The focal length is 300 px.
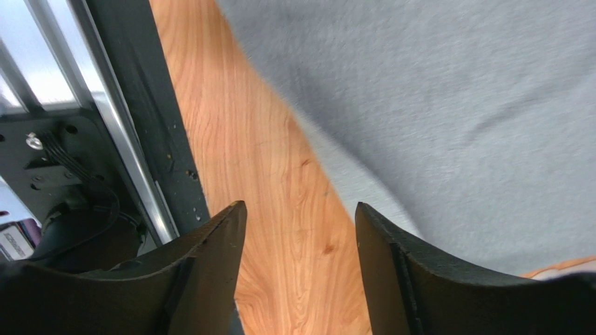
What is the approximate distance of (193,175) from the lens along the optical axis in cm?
24.8

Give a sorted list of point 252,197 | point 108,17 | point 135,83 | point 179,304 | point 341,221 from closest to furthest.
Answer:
point 179,304 → point 108,17 → point 135,83 → point 252,197 → point 341,221

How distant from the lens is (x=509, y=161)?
1.014 ft

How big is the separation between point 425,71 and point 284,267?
0.249 metres

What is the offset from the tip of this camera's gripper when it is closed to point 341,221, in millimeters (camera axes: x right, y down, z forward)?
(41, 34, 165)

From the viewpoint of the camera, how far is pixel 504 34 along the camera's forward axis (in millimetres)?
219

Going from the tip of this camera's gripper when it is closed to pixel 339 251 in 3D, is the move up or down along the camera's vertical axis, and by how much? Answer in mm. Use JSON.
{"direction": "down", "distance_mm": 75}

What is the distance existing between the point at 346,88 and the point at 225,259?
157 millimetres

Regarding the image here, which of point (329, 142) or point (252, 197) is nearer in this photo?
point (329, 142)

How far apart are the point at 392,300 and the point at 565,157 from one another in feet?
1.162

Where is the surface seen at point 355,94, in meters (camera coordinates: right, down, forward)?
(0.040, -0.057, 0.225)

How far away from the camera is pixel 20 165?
0.643ft

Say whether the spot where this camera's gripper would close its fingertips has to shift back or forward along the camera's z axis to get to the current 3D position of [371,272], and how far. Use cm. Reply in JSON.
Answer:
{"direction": "back", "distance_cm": 3.6}

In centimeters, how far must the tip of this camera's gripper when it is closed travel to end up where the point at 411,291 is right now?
8.2

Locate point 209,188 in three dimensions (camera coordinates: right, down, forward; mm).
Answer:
(-77, 15, 253)

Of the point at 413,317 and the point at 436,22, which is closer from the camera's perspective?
the point at 413,317

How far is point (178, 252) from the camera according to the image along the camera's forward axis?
0.083 m

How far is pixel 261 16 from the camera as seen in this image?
0.179 metres

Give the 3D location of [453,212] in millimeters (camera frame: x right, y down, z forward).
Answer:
(174, 49, 347)

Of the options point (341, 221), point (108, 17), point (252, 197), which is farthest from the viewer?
point (341, 221)

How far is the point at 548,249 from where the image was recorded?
1.506 feet

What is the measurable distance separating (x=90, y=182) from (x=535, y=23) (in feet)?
1.122

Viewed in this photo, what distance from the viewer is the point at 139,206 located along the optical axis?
238 mm

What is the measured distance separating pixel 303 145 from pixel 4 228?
0.791 feet

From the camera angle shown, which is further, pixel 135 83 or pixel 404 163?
pixel 404 163

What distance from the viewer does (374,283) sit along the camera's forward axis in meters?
0.110

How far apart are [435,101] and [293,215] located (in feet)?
0.530
